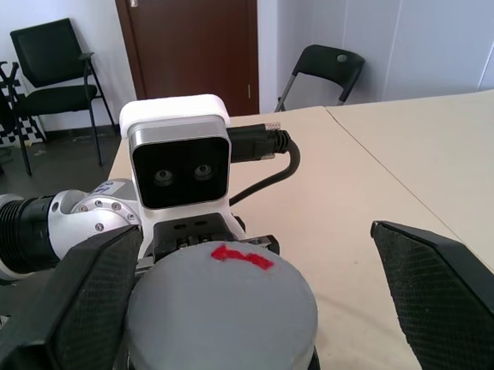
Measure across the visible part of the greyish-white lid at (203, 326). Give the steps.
Real size ≈ 4.4 cm
Opposite edges: (128, 326), (317, 326)
Size in pixels = 317 - 128 = 189 px
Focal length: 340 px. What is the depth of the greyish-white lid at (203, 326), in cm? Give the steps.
Depth = focal length × real size / size in pixels = 340 × 4.4 / 189 = 7.9 cm
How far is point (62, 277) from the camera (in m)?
0.064
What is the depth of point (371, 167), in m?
0.471
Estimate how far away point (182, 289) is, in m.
0.084
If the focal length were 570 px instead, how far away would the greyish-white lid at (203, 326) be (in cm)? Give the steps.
Depth = focal length × real size / size in pixels = 570 × 4.4 / 189 = 13.3 cm
